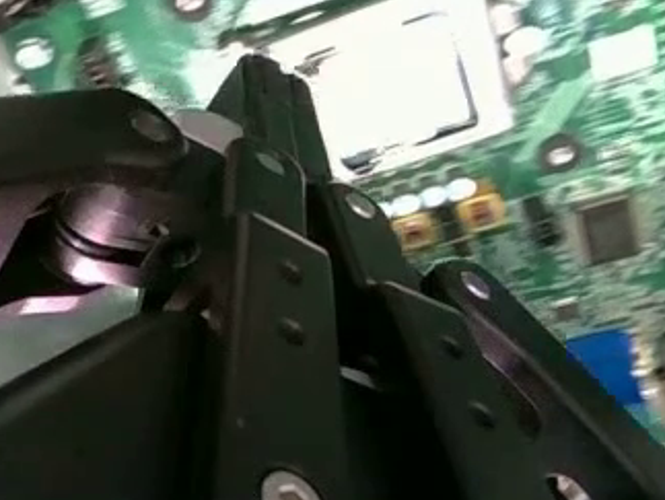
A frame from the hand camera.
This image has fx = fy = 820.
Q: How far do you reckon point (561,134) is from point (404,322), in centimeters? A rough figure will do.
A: 14 centimetres
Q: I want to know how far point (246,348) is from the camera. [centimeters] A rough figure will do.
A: 8 centimetres
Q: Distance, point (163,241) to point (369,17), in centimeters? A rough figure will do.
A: 11 centimetres
